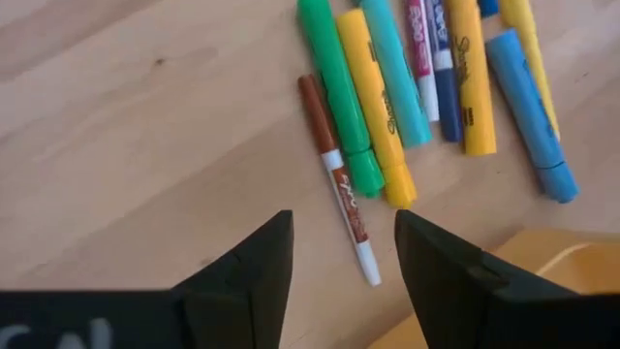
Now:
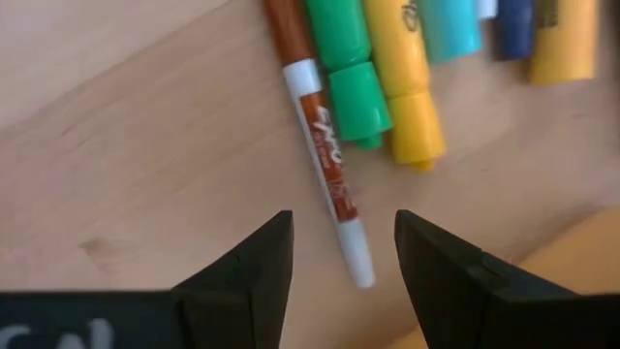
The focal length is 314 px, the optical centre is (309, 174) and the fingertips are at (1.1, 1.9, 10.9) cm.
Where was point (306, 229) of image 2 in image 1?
[335, 248]
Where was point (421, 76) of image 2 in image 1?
[400, 156]
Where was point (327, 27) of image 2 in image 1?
[346, 132]
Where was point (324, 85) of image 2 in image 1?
[345, 163]
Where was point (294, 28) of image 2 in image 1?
[327, 133]
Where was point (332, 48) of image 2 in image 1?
[349, 143]
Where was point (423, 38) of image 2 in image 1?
[399, 136]
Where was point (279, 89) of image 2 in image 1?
[319, 166]
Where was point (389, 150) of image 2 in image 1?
[385, 199]
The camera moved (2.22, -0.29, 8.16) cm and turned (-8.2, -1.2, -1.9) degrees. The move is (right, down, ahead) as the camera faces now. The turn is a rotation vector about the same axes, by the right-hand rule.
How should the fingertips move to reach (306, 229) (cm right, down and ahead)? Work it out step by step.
Same point in image 1: (335, 248)
Lens distortion: small
Without the rotation = (335, 248) rotated by (8.2, 1.2, 1.9) degrees = (339, 203)
Shift in x = 339 - 306 = 33 px
Pixels from centre = 339 - 309 = 30 px
Depth = (focal length × move right - pixels from centre × move ahead) / shift = (314 × 2.22 - 30 × 8.16) / 33 = (697.08 - 244.8) / 33 = 452.28 / 33 = 13.7 cm
Right of the camera = (x - centre x) × depth / focal length = (306 - 309) × 13.7 / 314 = -0.1 cm
Down from the camera = (y - centre y) × depth / focal length = (229 - 174) × 13.7 / 314 = 2.4 cm
From the fingertips = (right, down, depth) - fingertips = (-0.1, 2.4, 13.7) - (1.1, 1.9, 10.9) = (-1.2, 0.5, 2.8) cm
If I closed now, would that point be between the fingertips? no
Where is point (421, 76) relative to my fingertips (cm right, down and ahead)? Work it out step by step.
Same point in image 1: (400, 156)
Lens distortion: small
Without the rotation = (400, 156) rotated by (8.2, 1.2, 1.9) degrees = (410, 113)
Shift in y = 113 - 76 = 37 px
Pixels from centre = 113 - 174 = -61 px
Depth = (focal length × move down - pixels from centre × move ahead) / shift = (314 × (-0.29) - (-61) × 8.16) / 37 = (-91.06 - (-497.76)) / 37 = 406.7 / 37 = 11.0 cm
Right of the camera = (x - centre x) × depth / focal length = (421 - 309) × 11.0 / 314 = 3.9 cm
Down from the camera = (y - centre y) × depth / focal length = (76 - 174) × 11.0 / 314 = -3.4 cm
From the fingertips = (right, down, depth) - fingertips = (3.9, -3.4, 11.0) - (1.1, 1.9, 10.9) = (2.8, -5.3, 0.1) cm
If I closed now, would that point be between the fingertips? no
